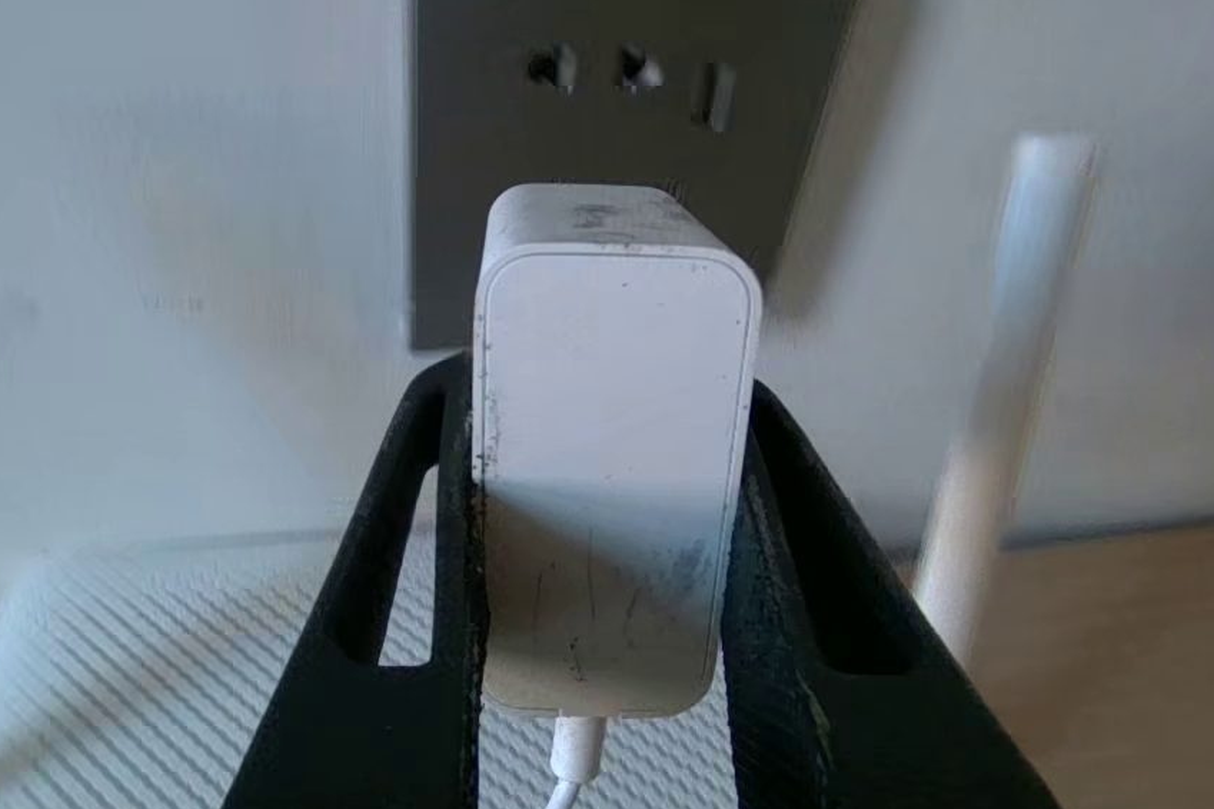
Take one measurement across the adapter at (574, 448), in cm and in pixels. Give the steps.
Real span ≈ 2.8 cm
Opposite edges: (472, 441), (742, 461)
Span in the image = √((742 - 472)² + (461 - 441)²) = 271 px
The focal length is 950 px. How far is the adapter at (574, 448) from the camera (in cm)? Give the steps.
Depth = focal length · real span / span in the image = 950 · 2.8 / 271 = 9.8 cm
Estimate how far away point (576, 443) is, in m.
0.10
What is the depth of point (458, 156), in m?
0.19
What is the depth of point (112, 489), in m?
0.24
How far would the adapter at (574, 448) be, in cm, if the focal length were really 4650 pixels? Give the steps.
Depth = focal length · real span / span in the image = 4650 · 2.8 / 271 = 48.0 cm
